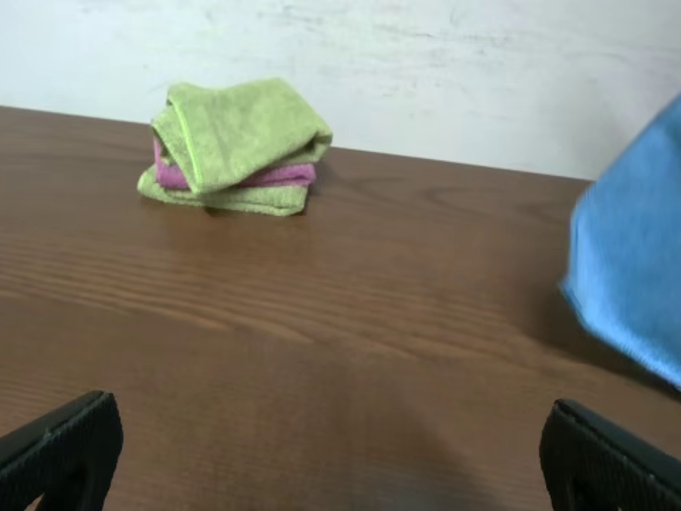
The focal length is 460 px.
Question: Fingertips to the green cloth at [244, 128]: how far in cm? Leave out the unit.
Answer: 39.5

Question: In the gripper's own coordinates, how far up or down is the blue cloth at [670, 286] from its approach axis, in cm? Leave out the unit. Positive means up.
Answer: -6.4

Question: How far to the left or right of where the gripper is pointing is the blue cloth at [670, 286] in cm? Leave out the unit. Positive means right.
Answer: +20.4

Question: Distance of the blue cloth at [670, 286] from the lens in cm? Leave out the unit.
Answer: 27.2

